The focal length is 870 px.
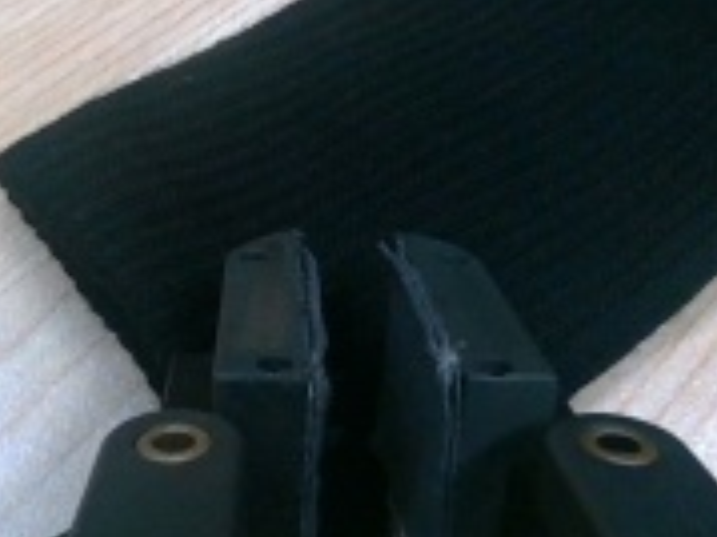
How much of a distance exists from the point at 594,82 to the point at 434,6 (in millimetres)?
26

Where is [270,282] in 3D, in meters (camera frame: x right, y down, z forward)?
(-0.009, 0.001, 0.089)

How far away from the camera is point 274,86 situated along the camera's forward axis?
118 millimetres

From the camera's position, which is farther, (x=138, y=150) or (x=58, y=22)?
(x=58, y=22)

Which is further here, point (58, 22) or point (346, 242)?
point (58, 22)

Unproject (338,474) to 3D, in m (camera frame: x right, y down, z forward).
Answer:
(-0.002, 0.022, 0.092)

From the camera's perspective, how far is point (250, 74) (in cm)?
11.9

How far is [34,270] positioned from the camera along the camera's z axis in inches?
4.55

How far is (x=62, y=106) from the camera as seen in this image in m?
0.130

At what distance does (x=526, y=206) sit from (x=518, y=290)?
13mm

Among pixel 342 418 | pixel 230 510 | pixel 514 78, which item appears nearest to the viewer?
pixel 230 510

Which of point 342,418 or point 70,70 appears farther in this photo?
point 70,70

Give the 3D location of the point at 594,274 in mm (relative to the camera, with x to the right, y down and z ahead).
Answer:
(28, 1, 106)

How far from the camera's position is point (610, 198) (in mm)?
114

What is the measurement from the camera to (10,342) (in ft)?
0.371

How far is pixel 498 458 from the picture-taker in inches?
3.00

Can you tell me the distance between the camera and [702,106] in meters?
0.127

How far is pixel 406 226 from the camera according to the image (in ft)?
0.351

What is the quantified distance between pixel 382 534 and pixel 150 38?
0.088 metres

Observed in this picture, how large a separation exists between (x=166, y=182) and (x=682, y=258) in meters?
0.064

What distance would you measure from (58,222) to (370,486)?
0.048 m

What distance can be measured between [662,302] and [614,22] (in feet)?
0.165

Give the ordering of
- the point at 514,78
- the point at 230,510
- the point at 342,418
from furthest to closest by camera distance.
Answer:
the point at 514,78 → the point at 342,418 → the point at 230,510
